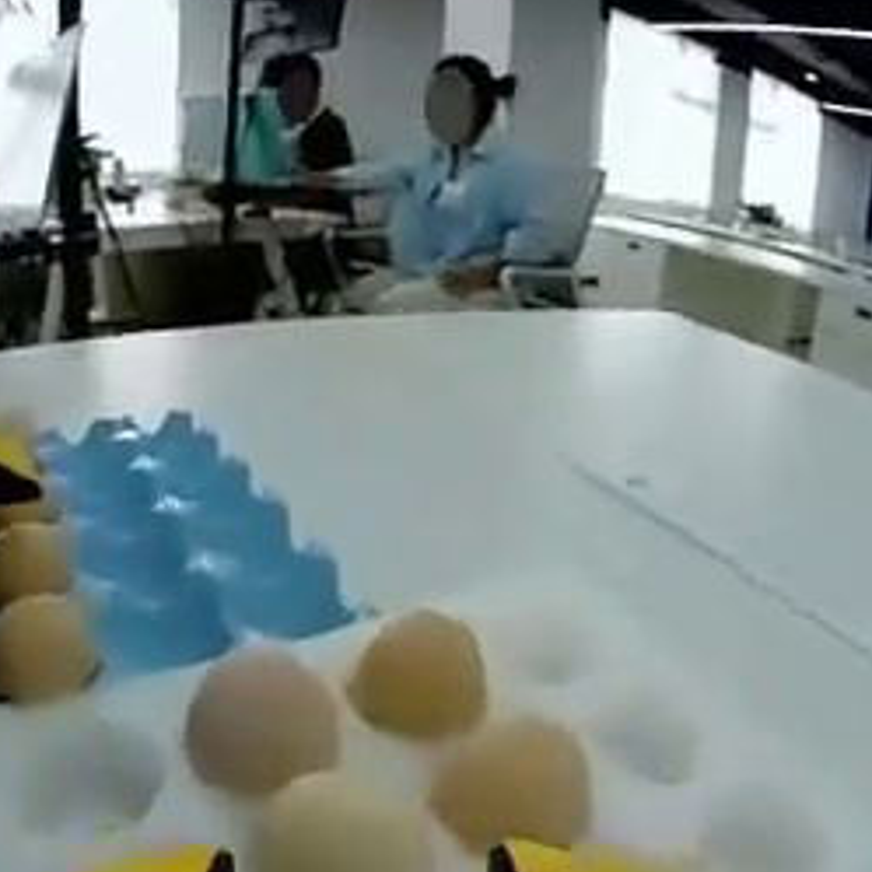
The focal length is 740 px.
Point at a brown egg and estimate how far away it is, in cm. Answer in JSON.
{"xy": [421, 674], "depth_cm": 21.0}
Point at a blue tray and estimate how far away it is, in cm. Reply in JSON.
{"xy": [194, 569], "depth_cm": 27.4}
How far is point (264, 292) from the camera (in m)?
2.350
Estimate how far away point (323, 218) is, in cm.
230.3
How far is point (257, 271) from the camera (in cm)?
228.0
